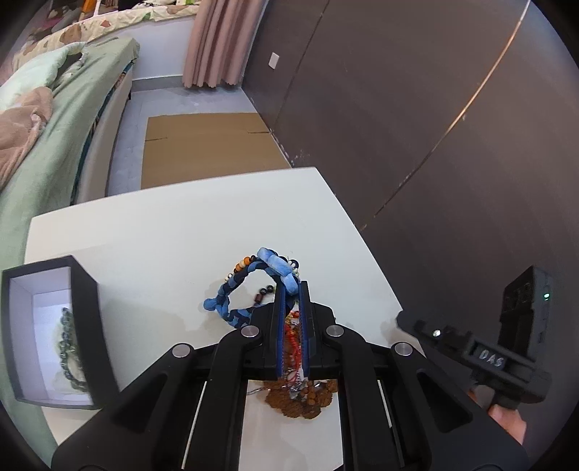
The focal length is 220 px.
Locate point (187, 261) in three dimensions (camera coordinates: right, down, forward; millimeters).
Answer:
(-102, 29, 205)

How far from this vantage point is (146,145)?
85.2 centimetres

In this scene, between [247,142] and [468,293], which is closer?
[468,293]

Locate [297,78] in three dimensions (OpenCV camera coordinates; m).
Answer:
(0.037, -0.733, 0.881)

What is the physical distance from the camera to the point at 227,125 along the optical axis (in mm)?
1111

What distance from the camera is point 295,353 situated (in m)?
0.170

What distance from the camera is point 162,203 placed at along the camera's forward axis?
0.750ft

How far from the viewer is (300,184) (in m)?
0.316

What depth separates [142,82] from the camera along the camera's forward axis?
3.431 ft

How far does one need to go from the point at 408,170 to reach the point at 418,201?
9.4 cm

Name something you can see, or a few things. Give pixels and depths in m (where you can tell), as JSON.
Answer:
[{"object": "white desk", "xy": [163, 246], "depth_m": 0.203}, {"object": "open black box", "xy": [87, 325]}, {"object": "dark green bead bracelet", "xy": [67, 347]}, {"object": "blue braided bracelet", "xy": [249, 287]}]

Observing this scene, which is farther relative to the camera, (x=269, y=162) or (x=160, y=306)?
(x=269, y=162)

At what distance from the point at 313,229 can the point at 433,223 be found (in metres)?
0.432

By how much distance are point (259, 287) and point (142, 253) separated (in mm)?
128

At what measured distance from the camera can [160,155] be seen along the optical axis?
0.847 metres

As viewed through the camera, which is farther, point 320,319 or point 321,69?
point 321,69

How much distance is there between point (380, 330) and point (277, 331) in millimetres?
197

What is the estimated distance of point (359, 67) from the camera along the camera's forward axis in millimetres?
588
